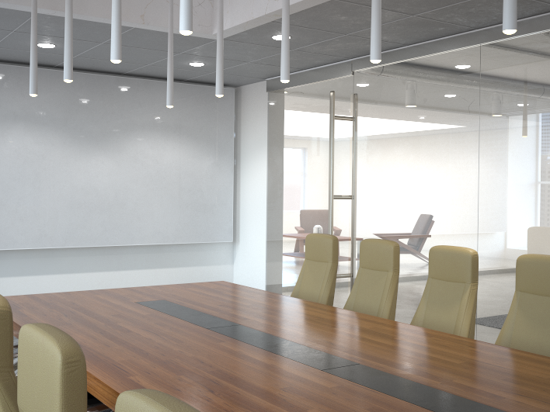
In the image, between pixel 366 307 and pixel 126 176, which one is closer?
pixel 366 307

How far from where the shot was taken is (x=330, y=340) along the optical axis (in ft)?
13.9

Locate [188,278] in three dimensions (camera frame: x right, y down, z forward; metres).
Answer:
(-1.37, 1.14, 10.90)

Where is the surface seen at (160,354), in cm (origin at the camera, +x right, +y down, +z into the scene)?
(-63, 82, 381)

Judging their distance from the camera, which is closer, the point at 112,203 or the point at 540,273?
the point at 540,273

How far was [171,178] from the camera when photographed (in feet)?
34.3

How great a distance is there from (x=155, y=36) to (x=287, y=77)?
2987 millimetres

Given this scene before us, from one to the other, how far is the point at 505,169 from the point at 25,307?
4.66m

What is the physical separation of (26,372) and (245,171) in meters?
9.09

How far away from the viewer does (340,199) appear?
9.02m

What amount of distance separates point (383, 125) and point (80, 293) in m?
4.21

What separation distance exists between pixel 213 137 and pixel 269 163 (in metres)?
1.08

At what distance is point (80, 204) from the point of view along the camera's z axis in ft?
31.8

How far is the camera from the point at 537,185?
21.6 ft

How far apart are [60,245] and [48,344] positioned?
8.05m

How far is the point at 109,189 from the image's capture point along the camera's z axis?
32.5 ft

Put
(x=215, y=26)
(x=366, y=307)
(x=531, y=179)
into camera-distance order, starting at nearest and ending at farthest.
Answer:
(x=366, y=307)
(x=531, y=179)
(x=215, y=26)

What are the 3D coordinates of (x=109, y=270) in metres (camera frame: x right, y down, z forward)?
(-2.45, 0.95, 10.16)

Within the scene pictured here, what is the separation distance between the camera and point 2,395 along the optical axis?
7.99 ft

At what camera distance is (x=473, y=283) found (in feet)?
16.5

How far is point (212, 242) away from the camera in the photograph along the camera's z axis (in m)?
10.9

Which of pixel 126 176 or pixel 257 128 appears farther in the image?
pixel 257 128

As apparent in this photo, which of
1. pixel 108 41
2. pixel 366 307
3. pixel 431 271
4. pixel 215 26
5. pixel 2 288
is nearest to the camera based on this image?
pixel 431 271
